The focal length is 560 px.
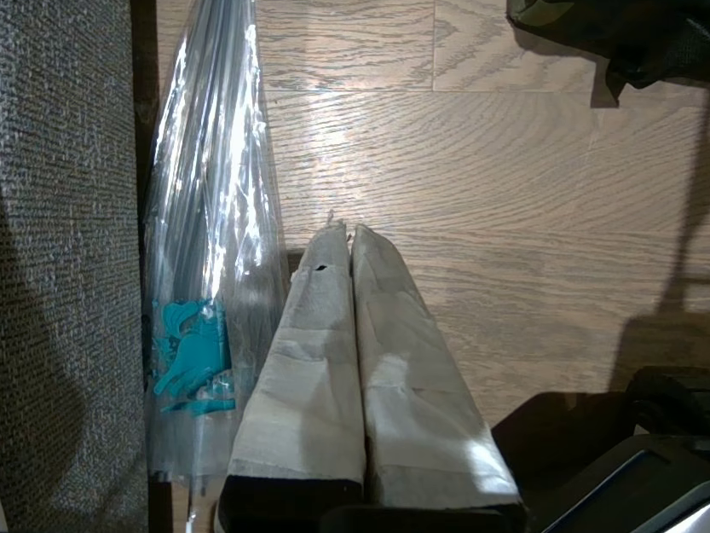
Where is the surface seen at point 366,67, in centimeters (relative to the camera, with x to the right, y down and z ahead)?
(0.8, -18.9, 52.7)

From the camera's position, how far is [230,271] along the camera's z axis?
1.534 ft

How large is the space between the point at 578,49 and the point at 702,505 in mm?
399

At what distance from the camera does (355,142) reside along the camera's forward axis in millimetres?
533

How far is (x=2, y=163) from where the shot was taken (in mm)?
227

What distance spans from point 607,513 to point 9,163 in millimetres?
388

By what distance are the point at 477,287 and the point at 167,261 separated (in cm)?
29.9

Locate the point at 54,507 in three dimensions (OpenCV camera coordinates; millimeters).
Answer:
(-157, 126, 270)

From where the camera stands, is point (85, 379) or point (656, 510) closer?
point (85, 379)

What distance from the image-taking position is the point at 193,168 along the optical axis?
0.474m

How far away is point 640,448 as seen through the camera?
38.1 centimetres

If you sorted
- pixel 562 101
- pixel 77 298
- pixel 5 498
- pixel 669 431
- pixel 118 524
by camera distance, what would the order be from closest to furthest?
pixel 5 498
pixel 77 298
pixel 118 524
pixel 669 431
pixel 562 101

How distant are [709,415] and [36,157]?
0.513m

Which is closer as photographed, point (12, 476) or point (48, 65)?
point (12, 476)

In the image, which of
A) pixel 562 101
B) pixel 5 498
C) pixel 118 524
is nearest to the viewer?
pixel 5 498

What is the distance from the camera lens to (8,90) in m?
0.229

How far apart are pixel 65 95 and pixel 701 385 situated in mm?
528

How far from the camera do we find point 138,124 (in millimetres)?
506

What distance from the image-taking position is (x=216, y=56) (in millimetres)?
485

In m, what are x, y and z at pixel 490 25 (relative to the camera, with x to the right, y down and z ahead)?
(0.125, -0.227, 0.533)

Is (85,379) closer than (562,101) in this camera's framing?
Yes

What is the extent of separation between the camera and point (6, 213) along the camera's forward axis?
230 mm

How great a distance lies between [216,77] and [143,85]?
0.265 ft
